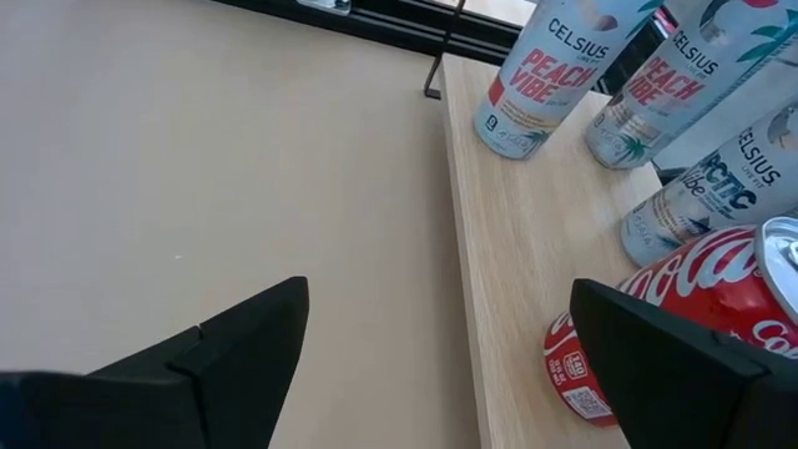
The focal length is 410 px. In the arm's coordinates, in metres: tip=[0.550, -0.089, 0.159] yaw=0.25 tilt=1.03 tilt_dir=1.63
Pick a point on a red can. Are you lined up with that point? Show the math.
Red can: pixel (698, 299)
Spot straight below the gripper: (345, 413)
Offset right in the image ≈ 0.098 m
Offset up in the image ≈ 0.013 m
Image right, in the arm's axes = (cos(yaw), sin(yaw)) = (cos(0.25), sin(0.25)) = (0.969, 0.247)
Image up, in the arm's axes = (-sin(yaw), cos(yaw)) = (-0.247, 0.969)
Move = offset right * image right + offset up * image up = 0.098 * (0.969, 0.247) + 0.013 * (-0.247, 0.969) = (0.092, 0.037) m
New position = tip + move = (0.550, -0.089) + (0.092, 0.037) = (0.642, -0.052) m
Distance to move = sqrt(0.092^2 + 0.037^2) = 0.099 m
Lined up (within 0.02 m)? 0.099 >= 0.02, so no
